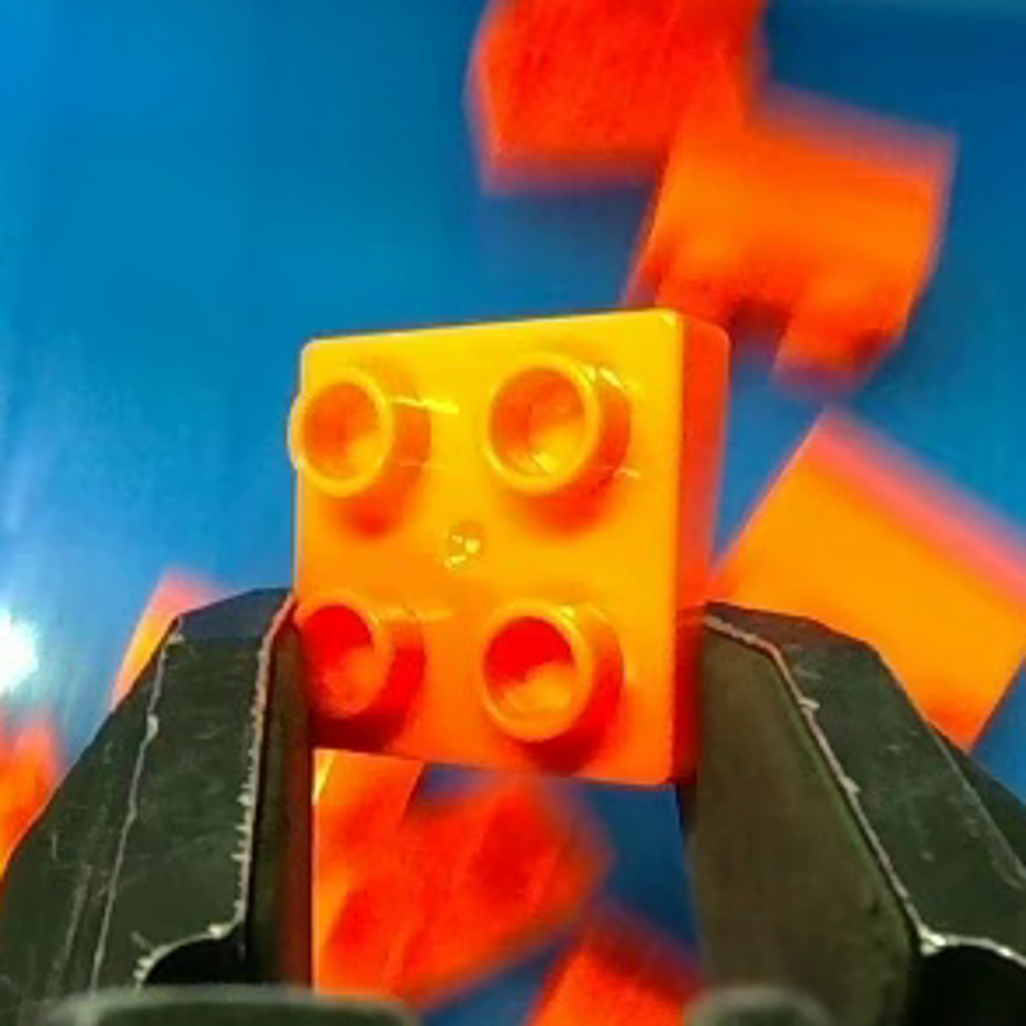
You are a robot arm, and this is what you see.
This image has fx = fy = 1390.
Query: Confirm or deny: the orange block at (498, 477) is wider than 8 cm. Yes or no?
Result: No.
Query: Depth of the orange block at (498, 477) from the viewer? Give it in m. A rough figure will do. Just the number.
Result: 0.10
